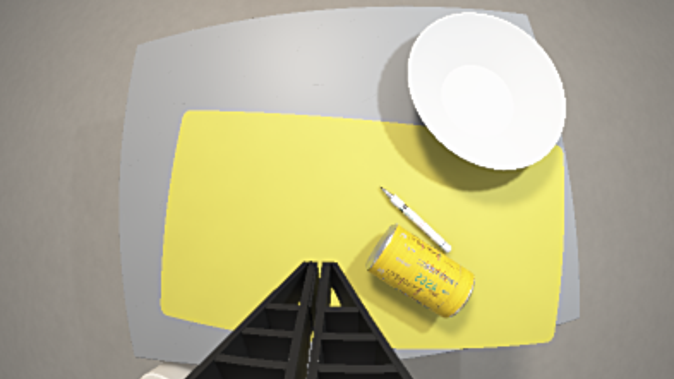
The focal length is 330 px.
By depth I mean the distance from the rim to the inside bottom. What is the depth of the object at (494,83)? 57 mm
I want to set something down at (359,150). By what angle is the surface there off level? 0°
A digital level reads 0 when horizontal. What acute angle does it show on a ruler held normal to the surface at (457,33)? 44°
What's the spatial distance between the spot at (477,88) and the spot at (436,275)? 278 mm
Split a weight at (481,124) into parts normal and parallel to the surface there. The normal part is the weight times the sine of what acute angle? 90°
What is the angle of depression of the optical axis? 82°
